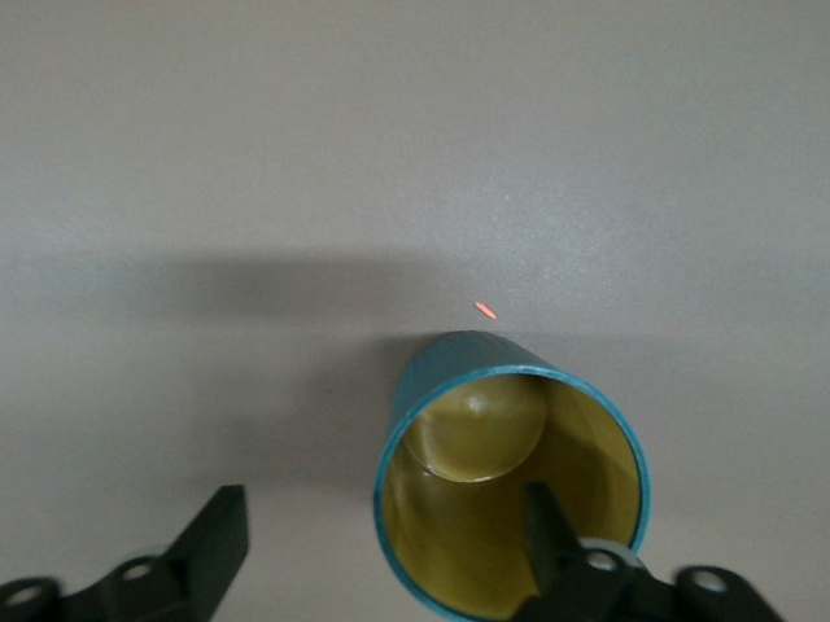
**Which way should the end effector shift to line up with the cup at (483, 517), left or right?**
right

